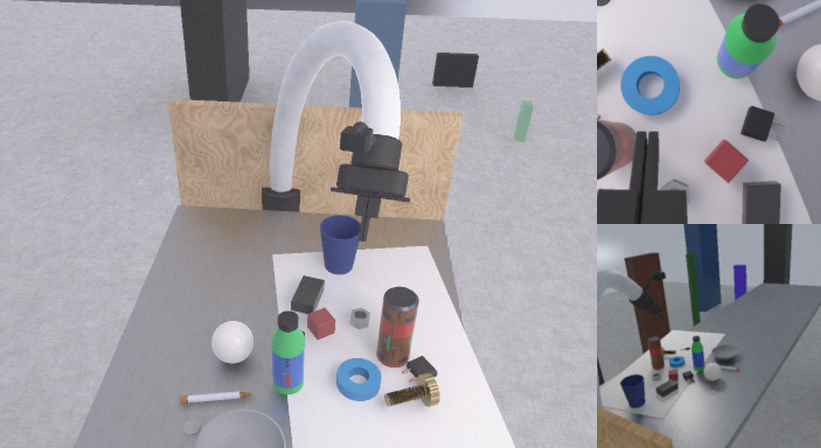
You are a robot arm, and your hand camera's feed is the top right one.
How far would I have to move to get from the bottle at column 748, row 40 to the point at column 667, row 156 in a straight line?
About 178 mm.
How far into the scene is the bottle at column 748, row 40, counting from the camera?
Somewhere near 264 mm.
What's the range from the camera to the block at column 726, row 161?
The camera is 344 mm from the block at column 726, row 161.
